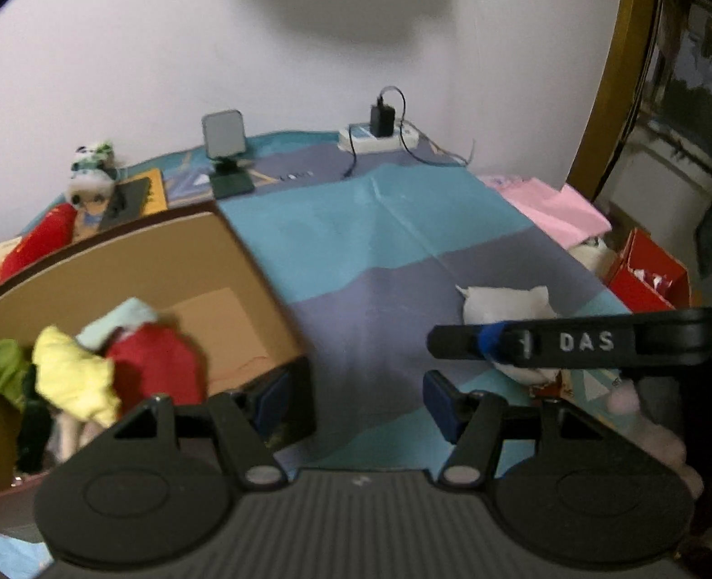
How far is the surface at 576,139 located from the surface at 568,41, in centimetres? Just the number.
47.8

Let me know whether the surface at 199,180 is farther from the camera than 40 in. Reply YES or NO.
NO

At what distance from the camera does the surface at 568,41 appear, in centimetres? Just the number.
70.7

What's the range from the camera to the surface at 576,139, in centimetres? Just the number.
108.2

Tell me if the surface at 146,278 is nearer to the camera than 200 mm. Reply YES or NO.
NO

